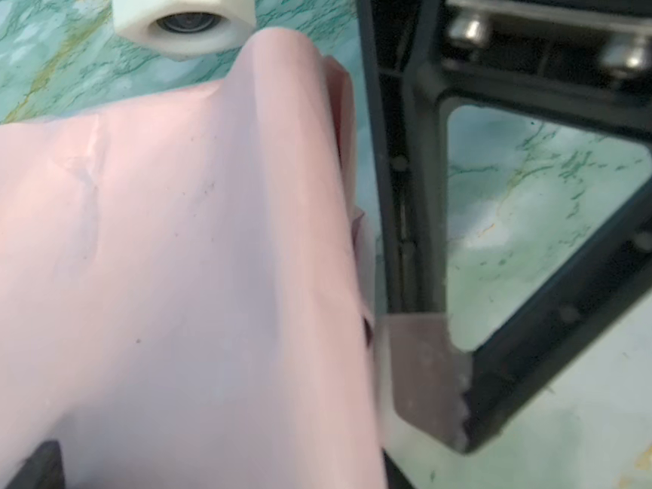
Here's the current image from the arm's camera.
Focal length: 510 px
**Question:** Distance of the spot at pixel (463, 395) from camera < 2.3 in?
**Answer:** no

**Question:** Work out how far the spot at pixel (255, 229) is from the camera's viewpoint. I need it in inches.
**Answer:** It's roughly 3.7 in from the lens.

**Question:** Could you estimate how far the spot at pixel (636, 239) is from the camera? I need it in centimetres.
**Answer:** Depth: 8.5 cm.

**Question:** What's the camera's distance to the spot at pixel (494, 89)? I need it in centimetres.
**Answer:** Its depth is about 8.9 cm.

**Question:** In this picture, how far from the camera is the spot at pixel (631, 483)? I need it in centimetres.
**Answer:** Maybe 15.3 cm.

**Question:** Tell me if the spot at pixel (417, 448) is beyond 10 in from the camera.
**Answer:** no

